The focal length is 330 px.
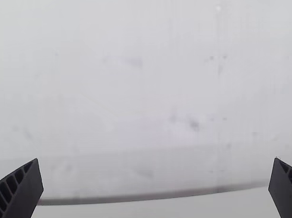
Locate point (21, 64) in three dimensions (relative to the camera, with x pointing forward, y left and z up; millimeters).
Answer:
(682, 281, 105)

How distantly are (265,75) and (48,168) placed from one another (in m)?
0.585

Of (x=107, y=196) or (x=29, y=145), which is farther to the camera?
(x=107, y=196)

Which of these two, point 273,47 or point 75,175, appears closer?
point 273,47

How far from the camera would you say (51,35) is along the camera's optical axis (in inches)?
25.71

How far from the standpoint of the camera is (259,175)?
825mm

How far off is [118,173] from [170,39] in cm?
37.0

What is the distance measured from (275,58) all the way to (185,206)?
393 mm

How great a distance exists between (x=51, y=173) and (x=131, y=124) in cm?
26.6

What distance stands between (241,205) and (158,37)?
36.9 centimetres

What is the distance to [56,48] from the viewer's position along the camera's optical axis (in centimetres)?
66.7

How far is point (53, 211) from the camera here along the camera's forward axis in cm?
51.0

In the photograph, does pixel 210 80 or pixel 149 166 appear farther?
pixel 149 166

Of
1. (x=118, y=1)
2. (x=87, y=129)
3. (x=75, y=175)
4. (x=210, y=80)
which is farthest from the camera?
(x=75, y=175)

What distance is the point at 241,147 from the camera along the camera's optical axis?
0.780 m

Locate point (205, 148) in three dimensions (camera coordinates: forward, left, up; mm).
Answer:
(781, -142, -95)

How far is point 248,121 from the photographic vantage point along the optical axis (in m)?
0.746

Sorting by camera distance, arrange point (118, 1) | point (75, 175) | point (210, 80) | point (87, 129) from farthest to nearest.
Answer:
point (75, 175)
point (87, 129)
point (210, 80)
point (118, 1)

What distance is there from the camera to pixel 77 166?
2.667 feet

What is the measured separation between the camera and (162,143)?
776mm

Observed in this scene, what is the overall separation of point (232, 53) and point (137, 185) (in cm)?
41.5

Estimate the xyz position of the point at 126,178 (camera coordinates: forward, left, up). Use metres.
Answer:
(0.830, 0.051, -0.181)

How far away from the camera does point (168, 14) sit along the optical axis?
635 millimetres
